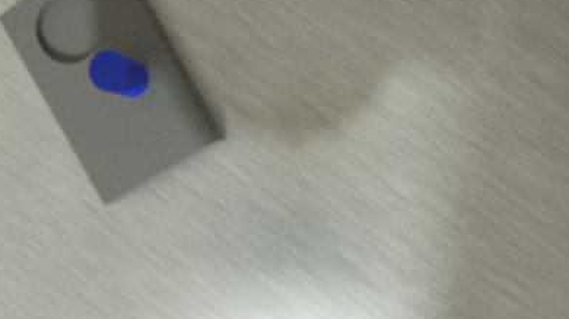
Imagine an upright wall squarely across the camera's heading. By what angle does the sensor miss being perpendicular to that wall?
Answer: 5°
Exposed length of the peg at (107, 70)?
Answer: 2.2 cm
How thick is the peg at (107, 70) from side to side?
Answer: 1.5 cm
